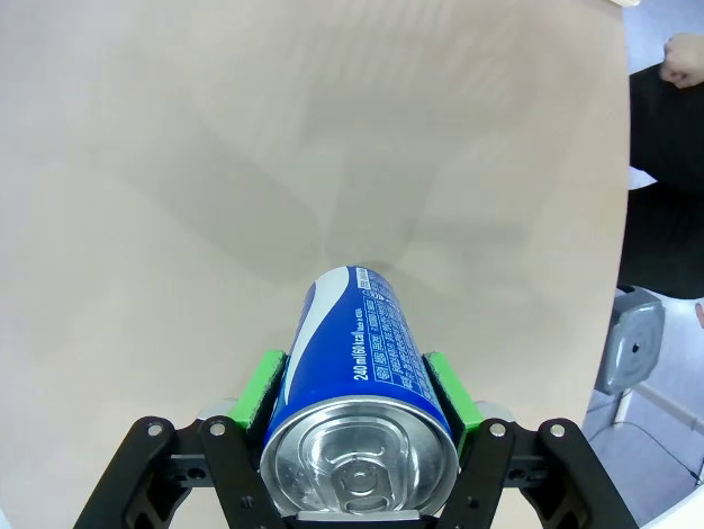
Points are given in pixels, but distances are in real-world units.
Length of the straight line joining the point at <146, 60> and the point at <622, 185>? around 36.5 centimeters
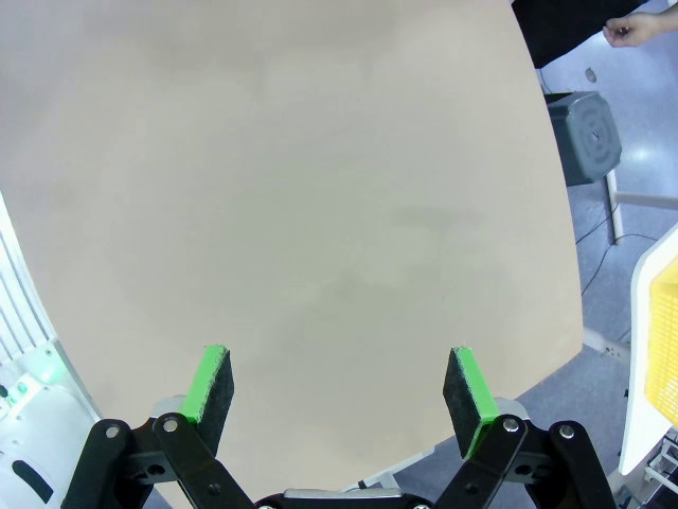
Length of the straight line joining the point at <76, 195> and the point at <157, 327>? around 14.6 centimeters
